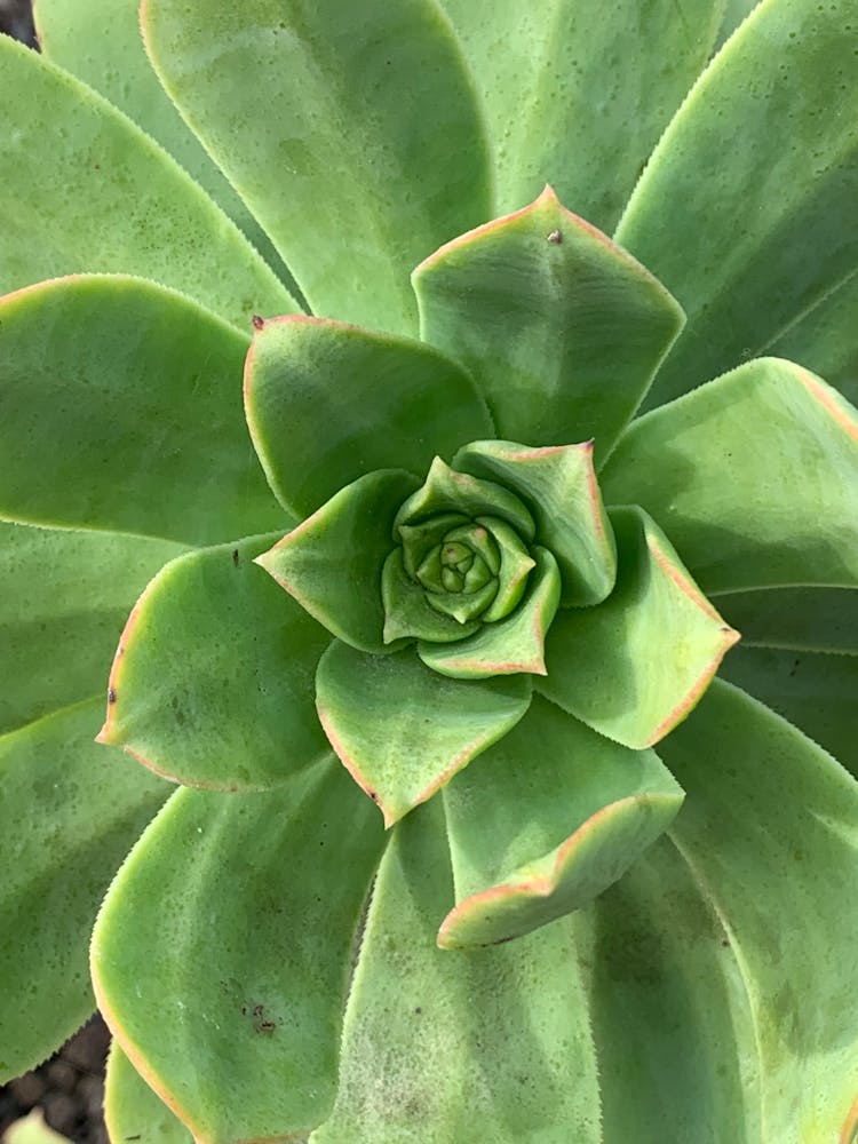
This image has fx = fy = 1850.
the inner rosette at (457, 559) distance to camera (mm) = 415
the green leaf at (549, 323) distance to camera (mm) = 383
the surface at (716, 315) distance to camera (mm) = 427
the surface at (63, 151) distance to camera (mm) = 443
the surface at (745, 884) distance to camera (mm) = 420
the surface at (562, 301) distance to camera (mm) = 373
